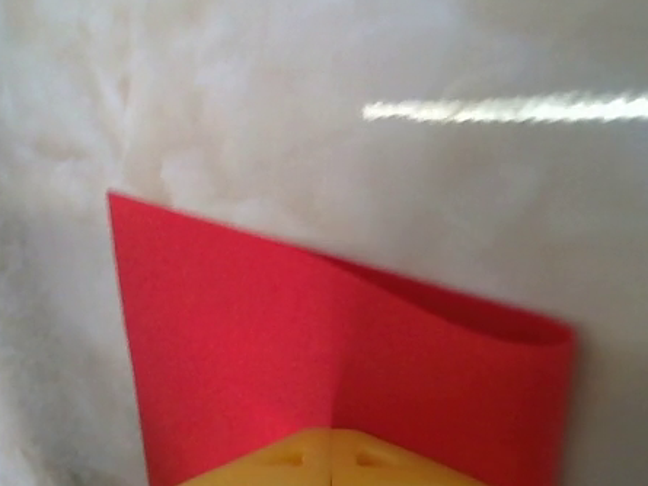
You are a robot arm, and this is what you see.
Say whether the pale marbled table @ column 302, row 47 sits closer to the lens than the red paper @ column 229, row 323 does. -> Yep
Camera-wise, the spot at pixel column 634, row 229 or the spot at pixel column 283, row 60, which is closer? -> The spot at pixel column 634, row 229
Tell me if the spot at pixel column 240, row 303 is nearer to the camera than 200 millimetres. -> Yep
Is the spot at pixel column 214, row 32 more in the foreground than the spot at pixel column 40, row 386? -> Yep
